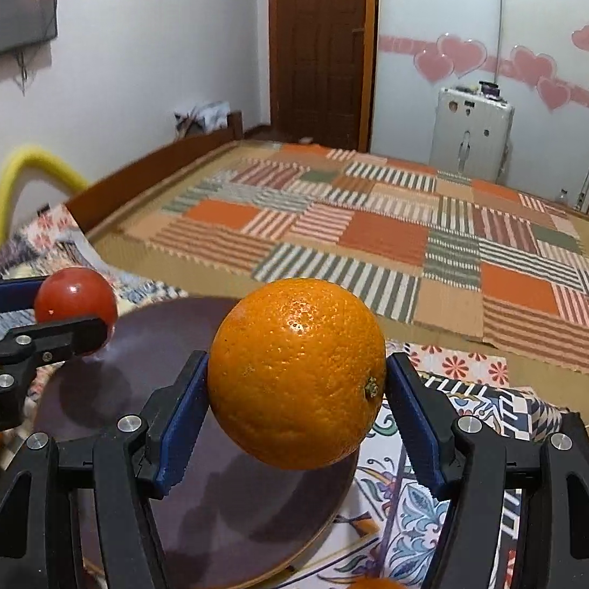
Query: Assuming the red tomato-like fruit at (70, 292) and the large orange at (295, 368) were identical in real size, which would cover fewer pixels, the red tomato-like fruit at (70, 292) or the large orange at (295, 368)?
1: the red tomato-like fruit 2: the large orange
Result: 1
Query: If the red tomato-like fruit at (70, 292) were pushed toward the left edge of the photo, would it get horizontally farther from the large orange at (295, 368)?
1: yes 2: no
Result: 1
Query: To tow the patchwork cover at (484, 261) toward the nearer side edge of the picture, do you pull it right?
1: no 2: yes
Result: 2
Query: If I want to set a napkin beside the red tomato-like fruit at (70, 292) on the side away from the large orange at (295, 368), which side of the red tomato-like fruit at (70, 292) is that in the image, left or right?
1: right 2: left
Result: 2
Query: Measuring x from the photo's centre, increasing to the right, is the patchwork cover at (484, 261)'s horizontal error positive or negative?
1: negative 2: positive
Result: 2
